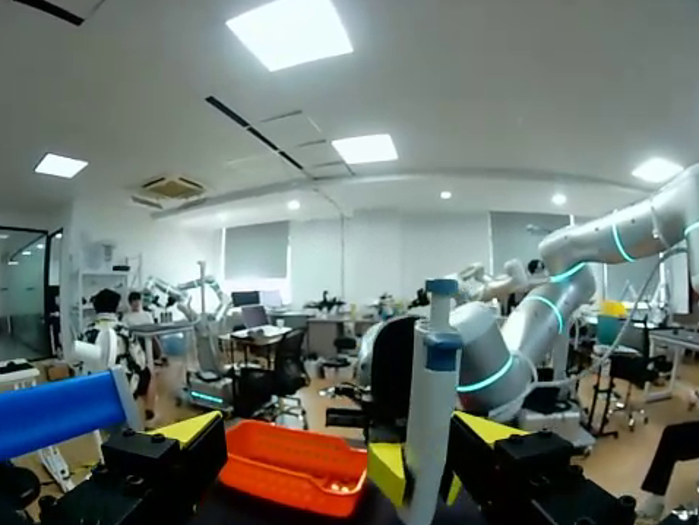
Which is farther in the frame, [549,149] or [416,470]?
[549,149]

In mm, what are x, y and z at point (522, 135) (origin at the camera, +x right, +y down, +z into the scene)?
(1707, -1313, 2556)

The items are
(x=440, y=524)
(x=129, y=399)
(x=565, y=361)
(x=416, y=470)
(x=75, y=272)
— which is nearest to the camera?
(x=416, y=470)

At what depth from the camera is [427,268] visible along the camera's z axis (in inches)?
200.94

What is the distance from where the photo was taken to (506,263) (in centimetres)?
156.5

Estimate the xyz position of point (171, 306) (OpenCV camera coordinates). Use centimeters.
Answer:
(-214.8, 47.9, 329.8)

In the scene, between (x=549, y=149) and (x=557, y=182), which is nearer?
(x=549, y=149)

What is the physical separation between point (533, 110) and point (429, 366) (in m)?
2.85

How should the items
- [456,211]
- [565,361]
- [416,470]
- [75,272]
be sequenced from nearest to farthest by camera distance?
[416,470] < [565,361] < [75,272] < [456,211]

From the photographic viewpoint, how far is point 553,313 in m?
0.45

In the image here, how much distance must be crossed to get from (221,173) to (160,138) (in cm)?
117.9

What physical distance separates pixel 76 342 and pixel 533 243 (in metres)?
5.90

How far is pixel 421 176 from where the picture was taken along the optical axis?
371.0 centimetres

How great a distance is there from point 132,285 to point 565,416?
5673 mm

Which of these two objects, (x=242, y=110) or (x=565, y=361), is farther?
(x=242, y=110)

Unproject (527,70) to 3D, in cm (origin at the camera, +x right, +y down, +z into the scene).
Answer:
(124.6, -139.8, 161.6)

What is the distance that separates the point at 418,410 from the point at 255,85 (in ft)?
7.95

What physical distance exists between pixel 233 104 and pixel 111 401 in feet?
8.16

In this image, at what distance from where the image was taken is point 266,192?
4.22 m

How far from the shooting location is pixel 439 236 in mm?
5126

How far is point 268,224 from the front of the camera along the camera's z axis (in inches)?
230.28

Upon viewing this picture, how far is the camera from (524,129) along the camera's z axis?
2.44m

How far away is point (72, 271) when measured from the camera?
10.387ft
